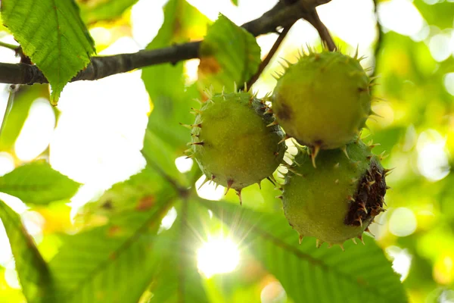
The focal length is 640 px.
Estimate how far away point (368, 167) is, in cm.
29.4
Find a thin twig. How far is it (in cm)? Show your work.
Location: (269, 55)
Endpoints: (249, 86), (289, 26)
Apparent size = √((289 − 249)² + (86 − 26)²) = 72 px
Real size ≈ 3.9 cm
Depth = focal length × real size ÷ apparent size = 640 × 3.9 ÷ 72 = 34.7 cm
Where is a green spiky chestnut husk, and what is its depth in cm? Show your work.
Location: (334, 193)
Endpoints: (288, 221), (381, 166)
Apparent size = √((381 − 288)² + (221 − 166)²) = 108 px
Real size ≈ 4.9 cm
Depth = focal length × real size ÷ apparent size = 640 × 4.9 ÷ 108 = 29.0 cm
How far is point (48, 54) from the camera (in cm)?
25.5
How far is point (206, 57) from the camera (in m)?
0.353
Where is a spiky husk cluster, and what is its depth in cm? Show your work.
Location: (236, 140)
Endpoints: (213, 95), (259, 185)
Apparent size = √((259 − 213)² + (185 − 95)²) = 101 px
Real size ≈ 4.6 cm
Depth = focal length × real size ÷ apparent size = 640 × 4.6 ÷ 101 = 29.1 cm
